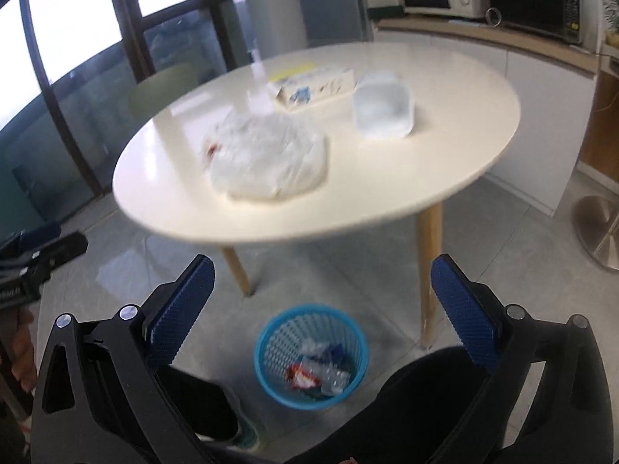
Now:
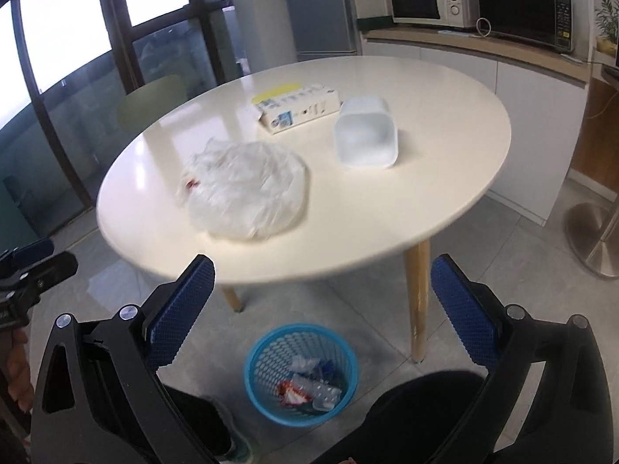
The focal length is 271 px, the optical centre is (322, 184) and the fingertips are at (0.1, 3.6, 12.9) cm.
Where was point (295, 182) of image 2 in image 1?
[315, 148]
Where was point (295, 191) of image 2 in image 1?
[315, 156]
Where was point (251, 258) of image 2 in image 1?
[273, 216]
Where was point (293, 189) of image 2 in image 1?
[313, 154]
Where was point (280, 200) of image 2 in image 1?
[302, 162]
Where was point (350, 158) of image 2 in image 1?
[367, 127]
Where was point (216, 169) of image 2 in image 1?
[239, 133]
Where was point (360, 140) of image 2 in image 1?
[376, 112]
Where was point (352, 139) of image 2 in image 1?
[368, 112]
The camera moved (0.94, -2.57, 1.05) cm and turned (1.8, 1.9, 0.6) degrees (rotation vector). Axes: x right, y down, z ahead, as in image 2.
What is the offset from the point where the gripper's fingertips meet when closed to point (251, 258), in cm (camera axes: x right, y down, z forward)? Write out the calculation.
In image 1: (273, 216)
Lens distortion: too large to triangulate
Depth: about 21.1 cm
Right of the camera: about -5.9 cm
Down from the camera: about 6.0 cm
Offset = (right, down, depth) - fingertips = (-5.9, 6.0, 21.1) - (0.1, 3.6, 12.9) = (-6.0, 2.4, 8.2) cm
Between the fingers? no
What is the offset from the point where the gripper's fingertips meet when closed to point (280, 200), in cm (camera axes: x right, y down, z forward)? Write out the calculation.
In image 1: (302, 162)
Lens distortion: small
Corrected for the turn = (302, 162) rotated by (-1.8, -1.9, -0.6) degrees = (293, 171)
Disparity in y = 171 - 200 = -29 px
Pixels from centre = 171 - 184 = -13 px
Depth = (focal length * move down - pixels from centre * move ahead) / disparity = (271 * (-2.57) - (-13) * 1.05) / (-29) = (-696.47 - (-13.65)) / (-29) = -682.82 / (-29) = 23.5 cm
Right of the camera = (x - centre x) * depth / focal length = (280 - 322) * 23.5 / 271 = -3.6 cm
Down from the camera = (y - centre y) * depth / focal length = (200 - 184) * 23.5 / 271 = 1.4 cm
Offset = (right, down, depth) - fingertips = (-3.6, 1.4, 23.5) - (0.1, 3.6, 12.9) = (-3.7, -2.2, 10.6) cm
Between the fingers? no
